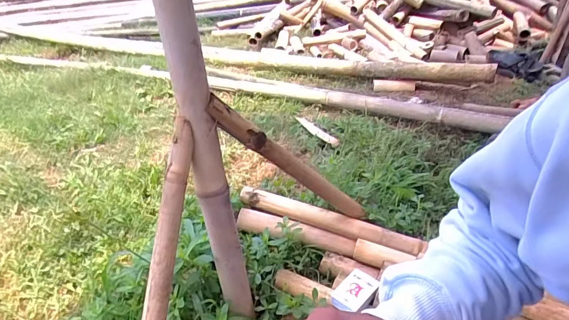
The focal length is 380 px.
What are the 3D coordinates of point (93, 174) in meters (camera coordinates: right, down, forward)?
(-0.638, 0.049, 1.260)

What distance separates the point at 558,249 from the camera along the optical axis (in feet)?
0.835

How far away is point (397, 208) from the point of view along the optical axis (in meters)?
1.013

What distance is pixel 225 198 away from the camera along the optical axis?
26.03 inches

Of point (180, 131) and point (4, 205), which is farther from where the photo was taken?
point (4, 205)

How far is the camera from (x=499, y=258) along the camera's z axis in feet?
1.162

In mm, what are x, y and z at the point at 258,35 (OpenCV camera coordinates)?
(-176, -839, 2542)

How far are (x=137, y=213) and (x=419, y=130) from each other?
986mm

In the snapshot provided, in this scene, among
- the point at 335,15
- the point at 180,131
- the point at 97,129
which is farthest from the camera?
the point at 335,15

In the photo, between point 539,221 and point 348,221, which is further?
point 348,221

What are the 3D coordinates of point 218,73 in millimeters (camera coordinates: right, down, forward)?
(-363, -476, 2069)

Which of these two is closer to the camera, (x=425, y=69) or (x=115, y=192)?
(x=115, y=192)

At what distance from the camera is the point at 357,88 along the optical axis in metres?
1.722

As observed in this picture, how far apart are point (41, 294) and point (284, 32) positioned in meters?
2.018

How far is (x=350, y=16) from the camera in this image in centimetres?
216.4

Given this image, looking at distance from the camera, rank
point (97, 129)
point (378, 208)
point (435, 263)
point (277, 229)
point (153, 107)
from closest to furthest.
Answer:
point (435, 263)
point (277, 229)
point (378, 208)
point (97, 129)
point (153, 107)

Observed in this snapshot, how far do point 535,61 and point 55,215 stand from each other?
2008 millimetres

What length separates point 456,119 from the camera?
54.45 inches

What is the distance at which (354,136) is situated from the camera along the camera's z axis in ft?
4.435

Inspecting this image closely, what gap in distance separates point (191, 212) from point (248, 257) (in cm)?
22.5

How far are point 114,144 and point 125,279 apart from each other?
82.8 cm

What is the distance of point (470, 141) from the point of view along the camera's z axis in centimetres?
132.7

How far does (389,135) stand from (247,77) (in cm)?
87.7
